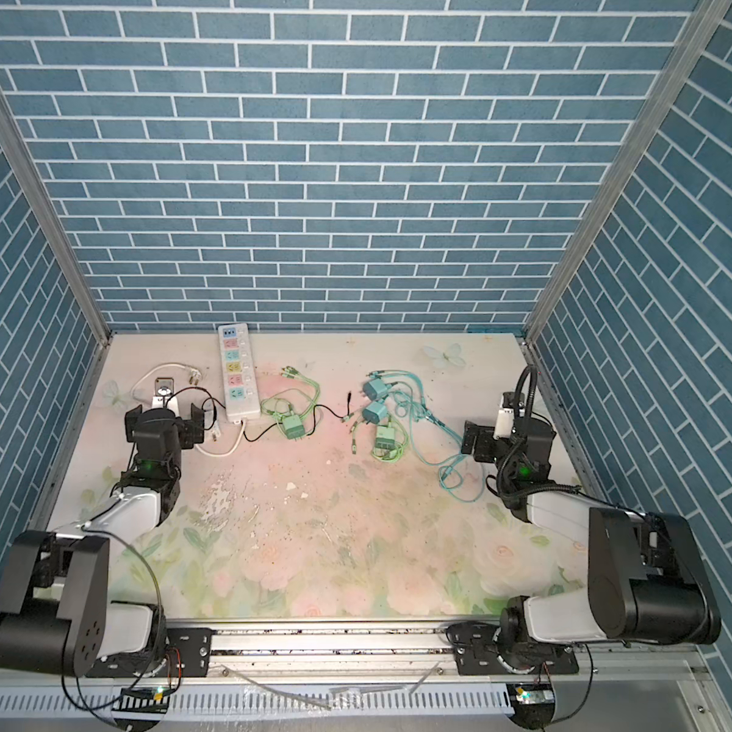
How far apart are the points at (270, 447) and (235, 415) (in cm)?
10.9
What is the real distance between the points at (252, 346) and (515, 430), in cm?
68.4
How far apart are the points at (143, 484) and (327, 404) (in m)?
0.521
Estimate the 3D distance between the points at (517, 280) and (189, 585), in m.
1.034
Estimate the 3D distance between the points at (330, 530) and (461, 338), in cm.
67.5
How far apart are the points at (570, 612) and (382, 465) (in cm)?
45.9
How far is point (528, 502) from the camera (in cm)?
67.1
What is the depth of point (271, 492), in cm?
93.7
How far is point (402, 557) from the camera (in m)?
0.859
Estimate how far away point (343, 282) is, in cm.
113.2
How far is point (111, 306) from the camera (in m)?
1.212
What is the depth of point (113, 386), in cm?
113.2
